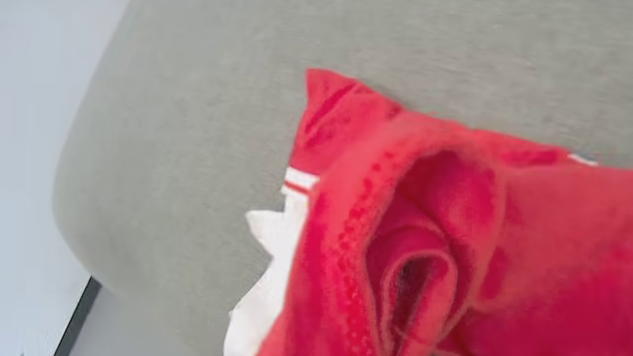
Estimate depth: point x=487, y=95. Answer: That's 23.3 cm.
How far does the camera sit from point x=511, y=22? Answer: Depth: 24.0 cm.
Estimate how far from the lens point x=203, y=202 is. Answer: 36.8 cm.
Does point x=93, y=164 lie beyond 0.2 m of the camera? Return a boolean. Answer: true
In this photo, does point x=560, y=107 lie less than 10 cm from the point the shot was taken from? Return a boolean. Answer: false
